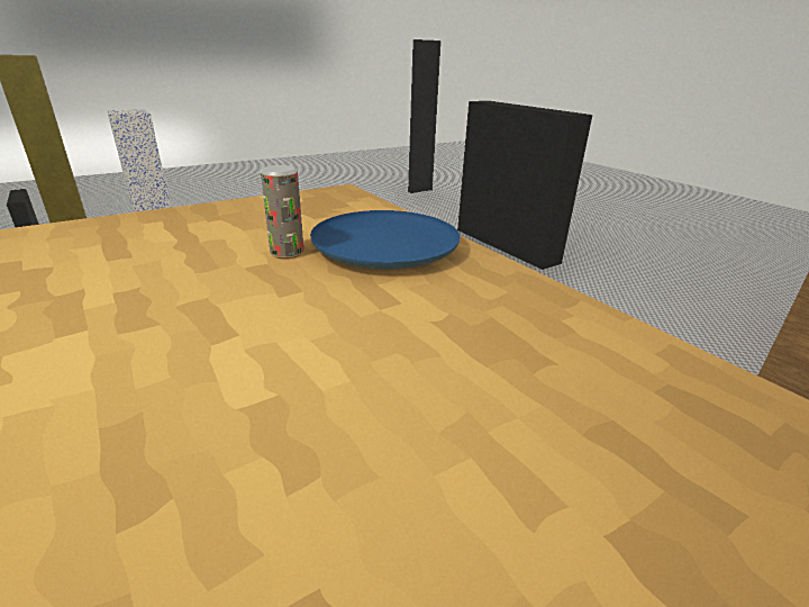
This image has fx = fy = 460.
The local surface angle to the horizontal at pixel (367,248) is 0°.
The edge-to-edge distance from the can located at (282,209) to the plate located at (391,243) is 1.2cm.
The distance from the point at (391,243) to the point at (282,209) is 19.2cm.
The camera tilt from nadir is 61°.
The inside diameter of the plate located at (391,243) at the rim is 24.3cm.
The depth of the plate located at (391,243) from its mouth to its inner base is 2.2cm.
